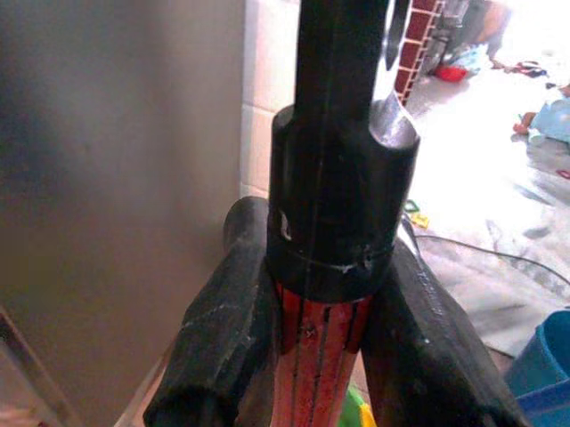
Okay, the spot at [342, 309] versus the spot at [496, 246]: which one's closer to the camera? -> The spot at [342, 309] is nearer.
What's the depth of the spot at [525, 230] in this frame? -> 1.397 m or so.
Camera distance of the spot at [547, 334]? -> 0.849 m.
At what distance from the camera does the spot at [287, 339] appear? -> Its depth is about 0.077 m.
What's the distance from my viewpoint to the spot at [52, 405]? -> The depth is 0.570 m.
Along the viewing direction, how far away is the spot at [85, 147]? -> Its depth is about 0.443 m.
